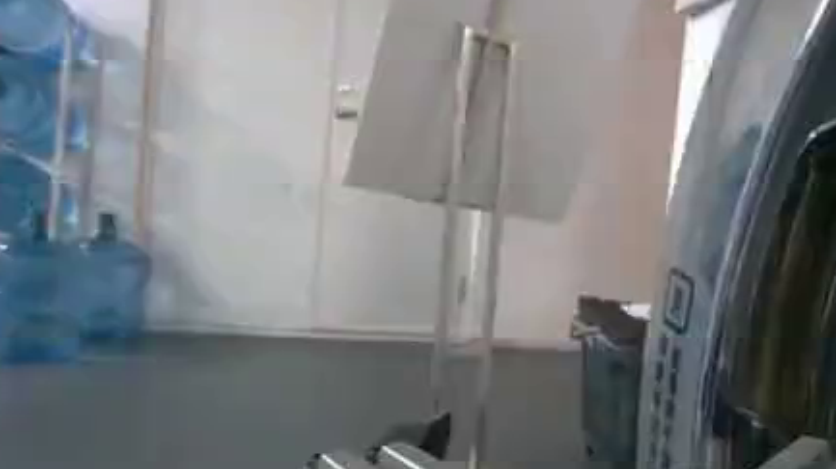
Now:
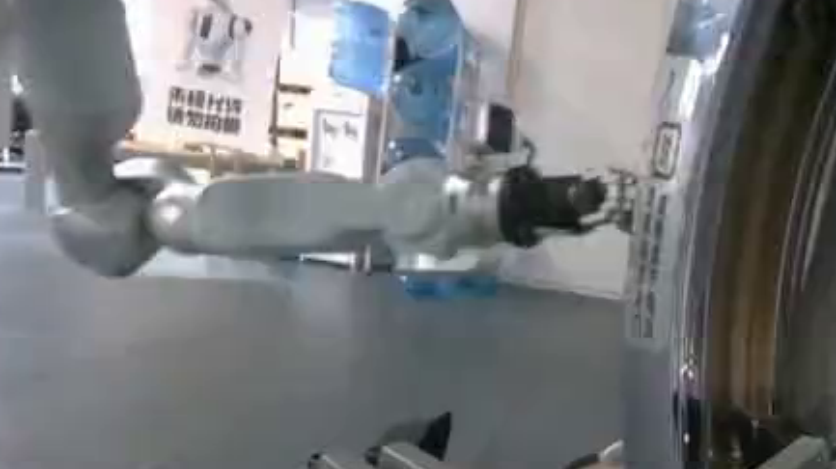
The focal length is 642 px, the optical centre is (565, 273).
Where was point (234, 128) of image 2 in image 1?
out of view
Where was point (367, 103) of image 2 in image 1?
out of view
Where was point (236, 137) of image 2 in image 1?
out of view
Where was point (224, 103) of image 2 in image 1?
out of view
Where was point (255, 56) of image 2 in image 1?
out of view
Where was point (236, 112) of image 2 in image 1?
out of view
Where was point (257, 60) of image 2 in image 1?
out of view
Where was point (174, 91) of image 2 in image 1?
out of view
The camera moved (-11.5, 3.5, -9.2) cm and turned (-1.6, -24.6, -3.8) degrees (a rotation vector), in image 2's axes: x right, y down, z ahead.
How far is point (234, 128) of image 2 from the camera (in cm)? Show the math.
In image 1: out of view, so can't triangulate
Estimated depth ≈ 210.6 cm
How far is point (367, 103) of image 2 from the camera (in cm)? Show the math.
In image 1: out of view, so can't triangulate
Estimated depth ≈ 206.1 cm
